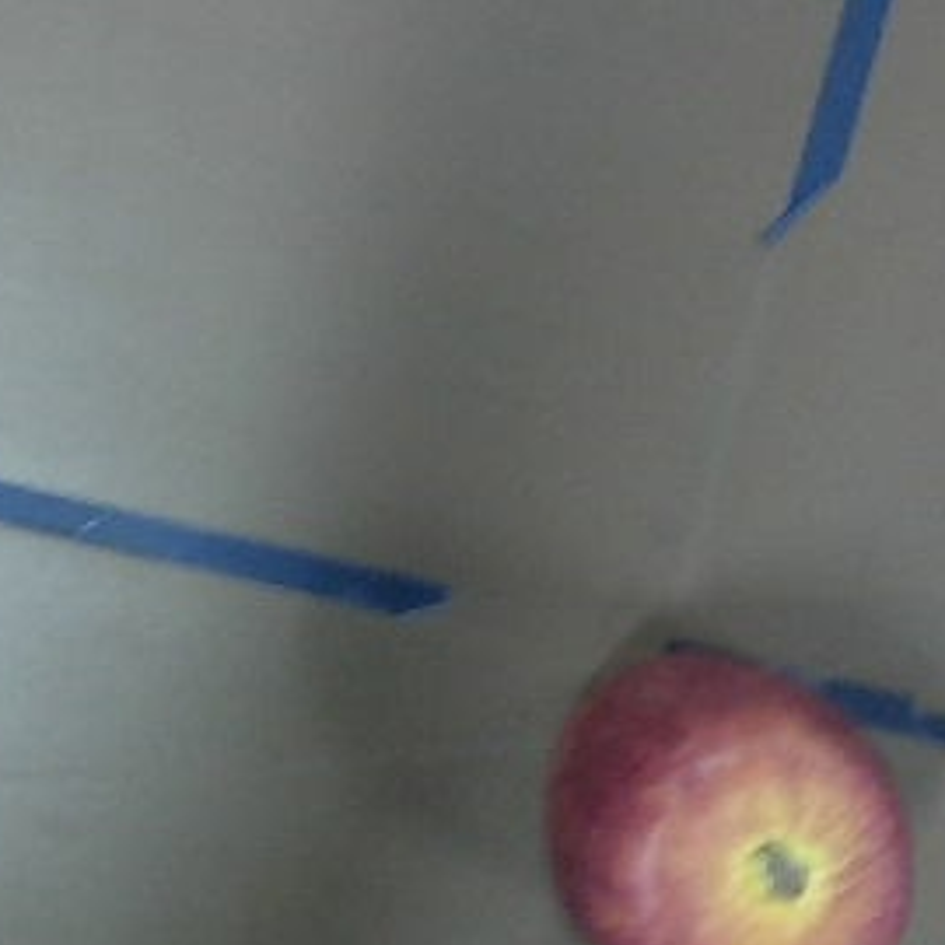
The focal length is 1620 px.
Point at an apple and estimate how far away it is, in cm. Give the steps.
Pixel: (726, 813)
Edges: (551, 838), (908, 838)
Span in pixels = 908 - 551 = 357 px
Real span ≈ 7.1 cm
Depth = focal length · real span / span in pixels = 1620 · 7.1 / 357 = 32.2 cm
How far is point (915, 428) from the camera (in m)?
0.37
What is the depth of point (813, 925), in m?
0.32
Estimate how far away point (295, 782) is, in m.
0.38
